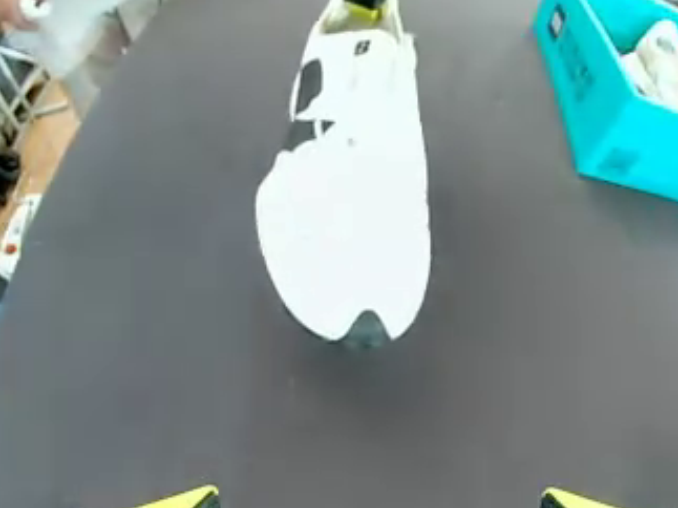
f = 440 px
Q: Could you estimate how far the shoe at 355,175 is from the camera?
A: 25.9 cm
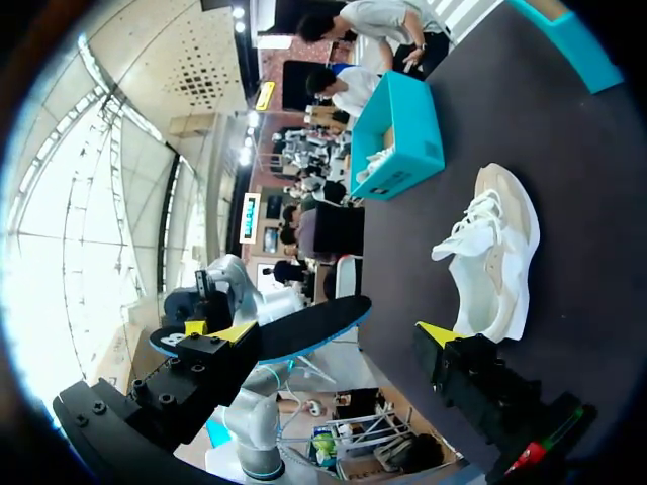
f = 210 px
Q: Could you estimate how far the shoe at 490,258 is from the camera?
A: 21.1 cm
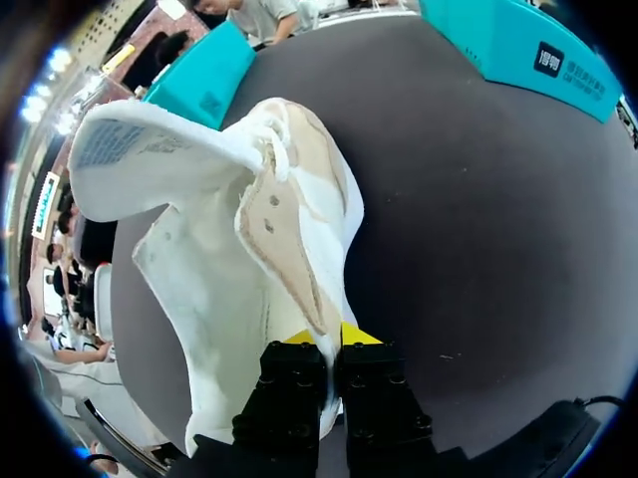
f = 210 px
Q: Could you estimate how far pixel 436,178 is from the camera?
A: 15.6 cm
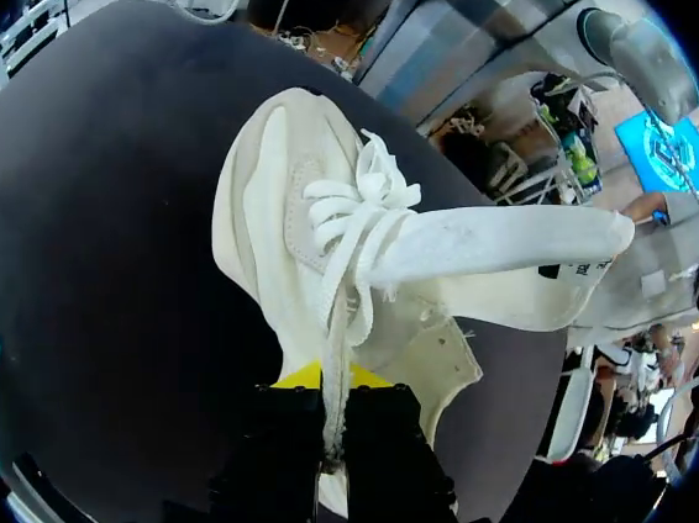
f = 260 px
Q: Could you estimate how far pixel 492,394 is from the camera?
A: 35.0 cm
